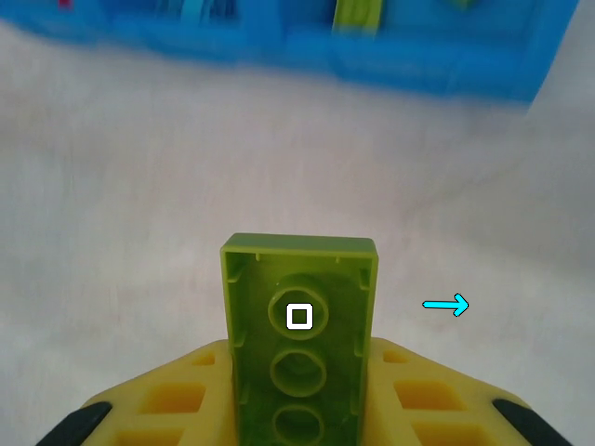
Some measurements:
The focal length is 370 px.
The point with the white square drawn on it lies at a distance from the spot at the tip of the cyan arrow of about 16.9 cm.
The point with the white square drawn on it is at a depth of 7.9 cm.
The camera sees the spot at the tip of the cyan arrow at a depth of 21.3 cm.
